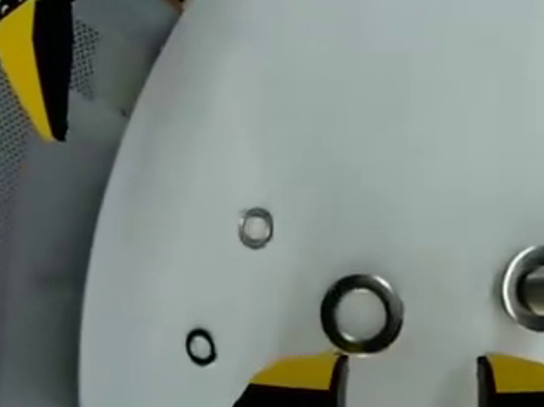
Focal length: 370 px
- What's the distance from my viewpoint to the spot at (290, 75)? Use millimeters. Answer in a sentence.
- Along the camera's viewing axis, the spot at (290, 75) is 191 mm out.
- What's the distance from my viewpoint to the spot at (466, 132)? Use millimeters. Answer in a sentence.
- Along the camera's viewing axis, the spot at (466, 132) is 151 mm out.
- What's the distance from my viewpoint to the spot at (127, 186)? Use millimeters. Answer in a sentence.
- Along the camera's viewing axis, the spot at (127, 186) is 213 mm out.
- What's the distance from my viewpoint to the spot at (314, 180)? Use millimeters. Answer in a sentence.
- Along the camera's viewing axis, the spot at (314, 180) is 171 mm out.
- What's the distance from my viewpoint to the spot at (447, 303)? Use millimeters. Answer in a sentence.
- Along the camera's viewing axis, the spot at (447, 303) is 138 mm out.
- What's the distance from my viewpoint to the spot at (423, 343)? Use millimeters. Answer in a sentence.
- Along the camera's viewing axis, the spot at (423, 343) is 138 mm out.
